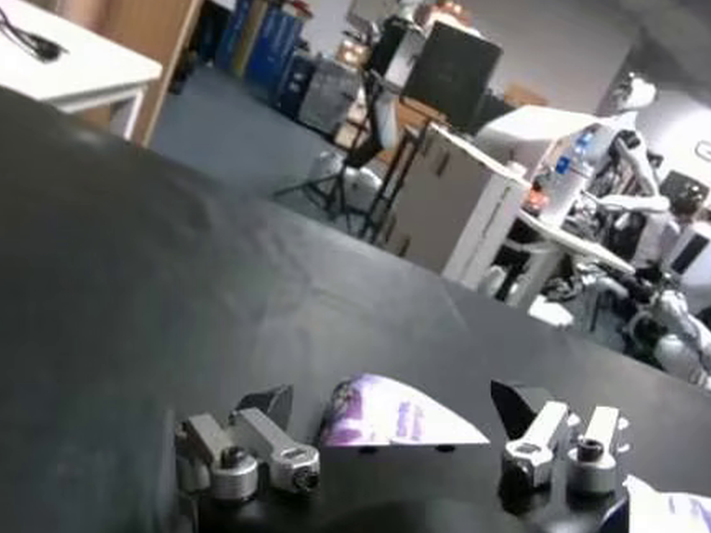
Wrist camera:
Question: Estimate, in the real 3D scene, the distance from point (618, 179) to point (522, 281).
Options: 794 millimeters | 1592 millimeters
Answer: 1592 millimeters

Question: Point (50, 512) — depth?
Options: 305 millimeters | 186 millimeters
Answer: 186 millimeters

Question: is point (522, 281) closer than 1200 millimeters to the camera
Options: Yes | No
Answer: No

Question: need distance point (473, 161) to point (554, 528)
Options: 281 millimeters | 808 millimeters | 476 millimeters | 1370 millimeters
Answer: 1370 millimeters

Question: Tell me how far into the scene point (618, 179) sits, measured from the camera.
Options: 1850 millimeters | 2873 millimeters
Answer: 2873 millimeters

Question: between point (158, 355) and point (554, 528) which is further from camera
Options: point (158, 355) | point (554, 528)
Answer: point (158, 355)

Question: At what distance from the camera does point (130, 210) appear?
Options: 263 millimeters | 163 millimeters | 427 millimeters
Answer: 427 millimeters

